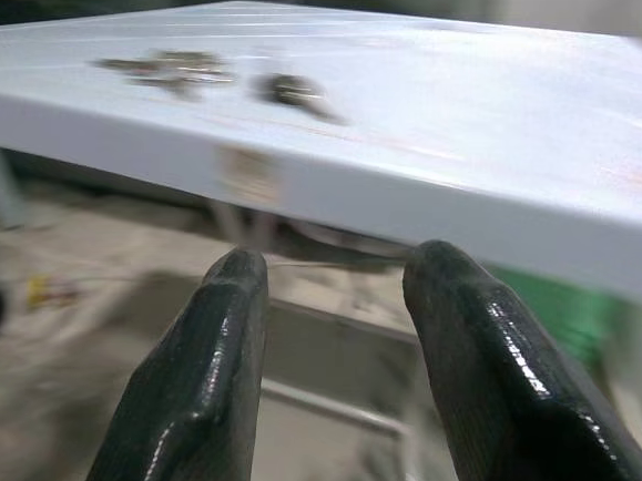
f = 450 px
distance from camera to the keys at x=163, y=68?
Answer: 375 millimeters.
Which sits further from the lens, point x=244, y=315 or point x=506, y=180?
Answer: Point x=506, y=180.
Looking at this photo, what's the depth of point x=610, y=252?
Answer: 212 millimeters.
